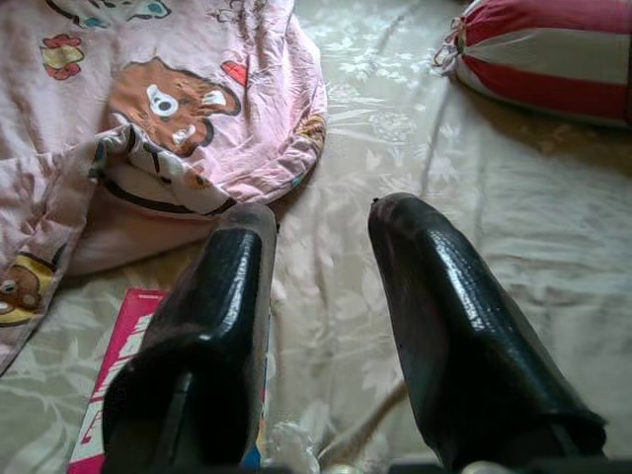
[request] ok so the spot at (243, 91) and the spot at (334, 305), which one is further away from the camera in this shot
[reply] The spot at (243, 91)
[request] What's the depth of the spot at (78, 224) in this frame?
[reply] 15.6 in
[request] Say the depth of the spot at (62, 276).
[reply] 15.3 in
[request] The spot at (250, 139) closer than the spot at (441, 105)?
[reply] Yes
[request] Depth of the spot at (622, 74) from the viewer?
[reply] 27.9 in
